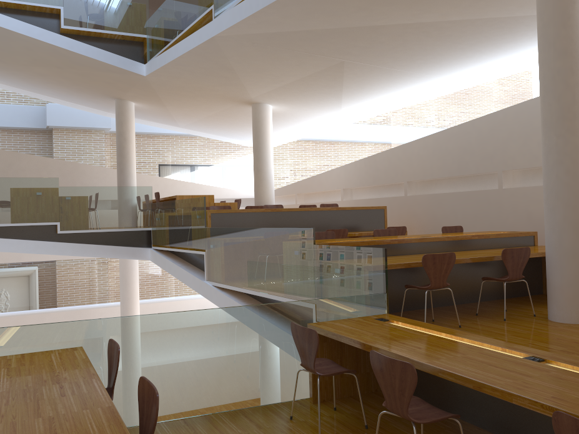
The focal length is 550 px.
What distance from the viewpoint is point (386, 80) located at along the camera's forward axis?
9.24m

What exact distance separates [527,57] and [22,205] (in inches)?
325

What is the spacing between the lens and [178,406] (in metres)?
3.99

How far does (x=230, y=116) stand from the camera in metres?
13.0

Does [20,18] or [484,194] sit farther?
[20,18]

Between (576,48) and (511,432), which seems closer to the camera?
(511,432)

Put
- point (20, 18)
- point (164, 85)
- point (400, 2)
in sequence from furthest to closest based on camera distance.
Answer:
point (164, 85)
point (20, 18)
point (400, 2)

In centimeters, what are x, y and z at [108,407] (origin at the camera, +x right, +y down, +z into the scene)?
(-81, 85, 248)

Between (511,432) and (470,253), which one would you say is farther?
(470,253)

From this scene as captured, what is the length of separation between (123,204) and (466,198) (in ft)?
19.5

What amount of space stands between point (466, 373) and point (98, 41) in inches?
370

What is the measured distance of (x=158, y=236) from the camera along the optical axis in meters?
9.85

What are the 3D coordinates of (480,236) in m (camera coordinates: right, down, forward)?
(2.25, 0.24, 6.58)

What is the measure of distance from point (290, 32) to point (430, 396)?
195 inches

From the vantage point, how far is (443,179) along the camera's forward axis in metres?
9.60

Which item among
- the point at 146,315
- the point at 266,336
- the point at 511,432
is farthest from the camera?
the point at 266,336

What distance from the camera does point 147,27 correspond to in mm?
10154

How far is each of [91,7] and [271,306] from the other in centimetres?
785

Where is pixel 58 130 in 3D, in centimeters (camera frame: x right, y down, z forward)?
(-583, -219, 1387)

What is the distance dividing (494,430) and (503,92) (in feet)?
19.6

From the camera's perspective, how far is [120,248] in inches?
393

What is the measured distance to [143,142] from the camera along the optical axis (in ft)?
48.6

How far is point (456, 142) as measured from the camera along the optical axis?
898 cm
